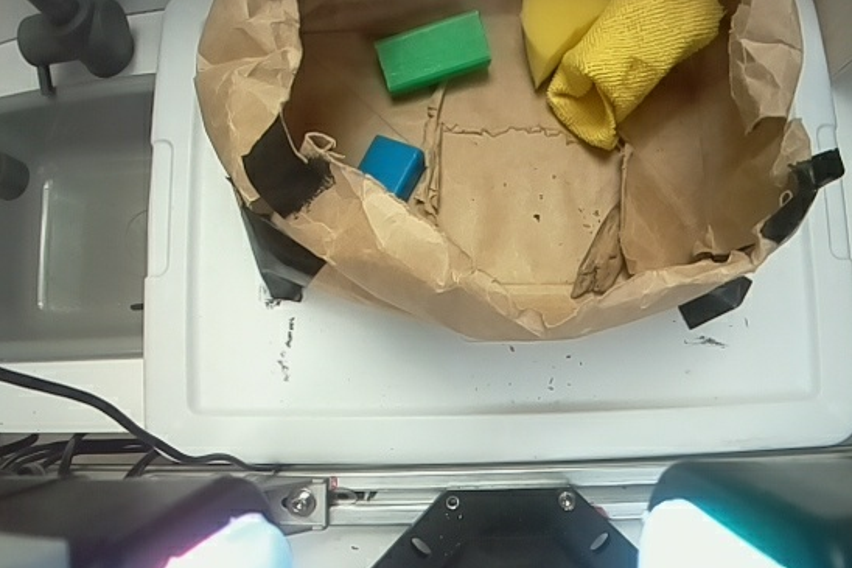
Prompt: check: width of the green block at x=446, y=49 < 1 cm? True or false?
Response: False.

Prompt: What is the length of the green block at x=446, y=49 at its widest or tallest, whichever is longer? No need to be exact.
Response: 6 cm.

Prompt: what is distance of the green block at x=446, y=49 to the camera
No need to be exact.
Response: 29 cm.

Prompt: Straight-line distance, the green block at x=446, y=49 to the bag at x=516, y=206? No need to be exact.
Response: 10 cm.

